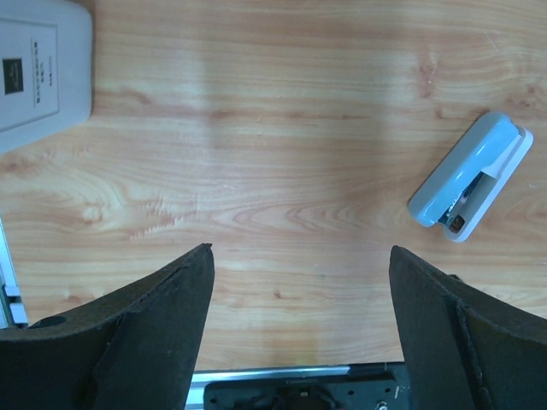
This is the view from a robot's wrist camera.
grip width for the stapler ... 5.1 centimetres
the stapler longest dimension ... 9.3 centimetres
